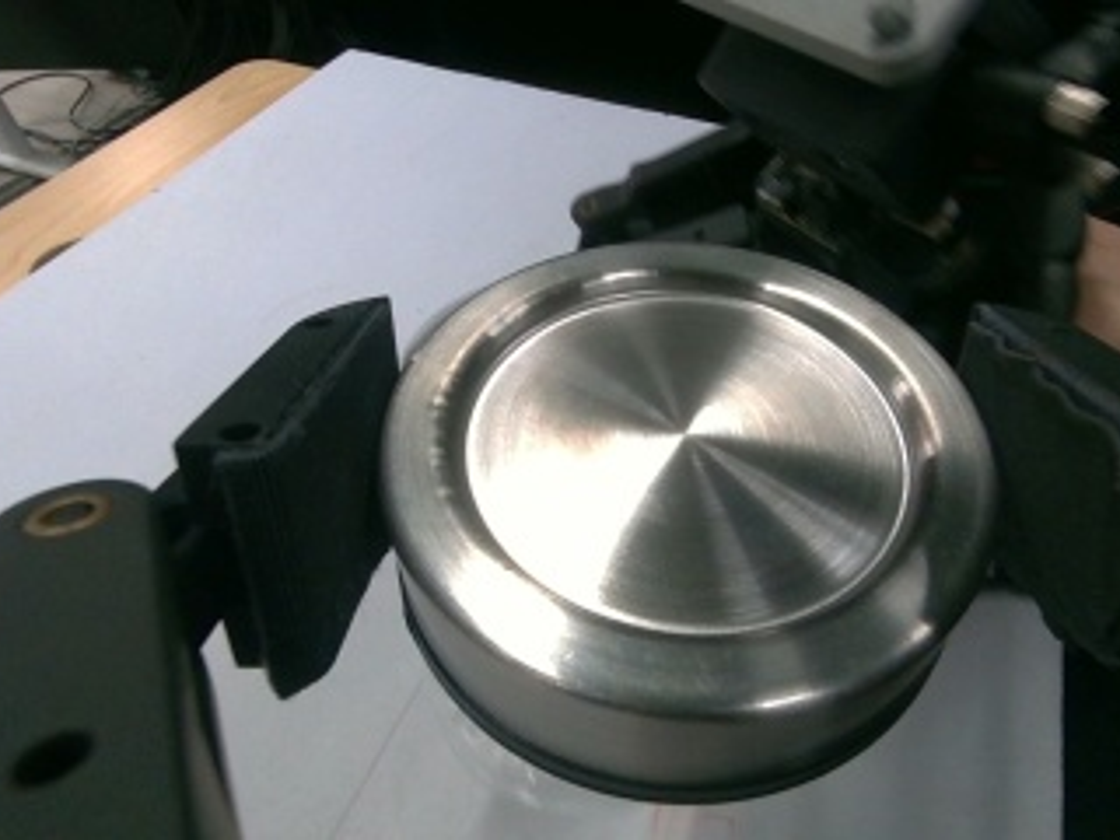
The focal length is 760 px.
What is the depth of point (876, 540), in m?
0.083
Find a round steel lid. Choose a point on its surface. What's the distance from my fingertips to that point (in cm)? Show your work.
Where the fingertips would meet: pixel (663, 387), depth ≈ 10.8 cm
Round steel lid: pixel (687, 456), depth ≈ 8.9 cm
Ahead = object depth − fingertip depth = 8.9 − 10.8 = -1.9 cm
Right of the fingertips ≈ 0.2 cm
Down from the fingertips ≈ 0.9 cm
Total distance = √(ahead² + right² + down²) = √((-1.9)² + 0.2² + 0.9²) = 2.1 cm
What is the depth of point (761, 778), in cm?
8.1
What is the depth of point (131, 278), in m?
0.382
